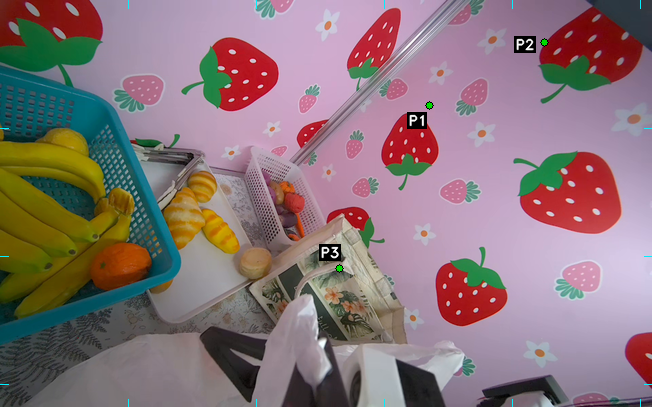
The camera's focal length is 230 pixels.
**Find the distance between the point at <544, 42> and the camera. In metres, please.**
0.56 meters

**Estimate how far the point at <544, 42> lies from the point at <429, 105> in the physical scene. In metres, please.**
0.27 meters

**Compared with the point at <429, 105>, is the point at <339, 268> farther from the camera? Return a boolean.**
False

